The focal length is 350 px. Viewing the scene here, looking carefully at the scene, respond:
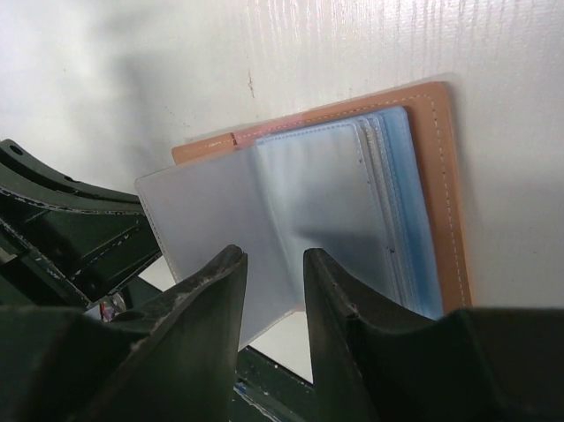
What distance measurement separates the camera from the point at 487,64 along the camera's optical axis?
0.331 feet

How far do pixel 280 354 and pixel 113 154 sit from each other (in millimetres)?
204

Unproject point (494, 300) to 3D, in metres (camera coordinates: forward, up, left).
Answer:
(0.130, -0.034, -0.081)

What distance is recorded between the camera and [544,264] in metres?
0.11

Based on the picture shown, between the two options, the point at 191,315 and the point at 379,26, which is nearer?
the point at 191,315

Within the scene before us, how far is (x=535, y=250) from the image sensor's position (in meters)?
0.11

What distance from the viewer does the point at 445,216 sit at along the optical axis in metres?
0.12

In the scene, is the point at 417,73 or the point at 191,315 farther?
the point at 417,73

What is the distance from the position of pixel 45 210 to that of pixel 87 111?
5.08 inches

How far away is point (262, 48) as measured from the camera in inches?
5.79

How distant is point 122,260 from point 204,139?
0.297 ft

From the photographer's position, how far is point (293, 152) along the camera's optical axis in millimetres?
151

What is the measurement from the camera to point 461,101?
109mm

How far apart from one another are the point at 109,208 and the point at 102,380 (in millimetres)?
180

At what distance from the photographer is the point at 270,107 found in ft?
0.52

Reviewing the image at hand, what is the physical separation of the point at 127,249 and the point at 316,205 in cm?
12.6

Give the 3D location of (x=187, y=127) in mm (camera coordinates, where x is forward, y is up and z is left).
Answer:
(202, 49, 55)

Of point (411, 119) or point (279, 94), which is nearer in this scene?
point (411, 119)

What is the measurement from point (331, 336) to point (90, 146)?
298 millimetres

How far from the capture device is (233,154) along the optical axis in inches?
6.33

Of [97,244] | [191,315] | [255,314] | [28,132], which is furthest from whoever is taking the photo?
[28,132]

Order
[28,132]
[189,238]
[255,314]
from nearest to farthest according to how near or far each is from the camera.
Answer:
[189,238]
[255,314]
[28,132]

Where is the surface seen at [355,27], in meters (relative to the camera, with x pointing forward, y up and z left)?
(0.120, 0.064, -0.026)
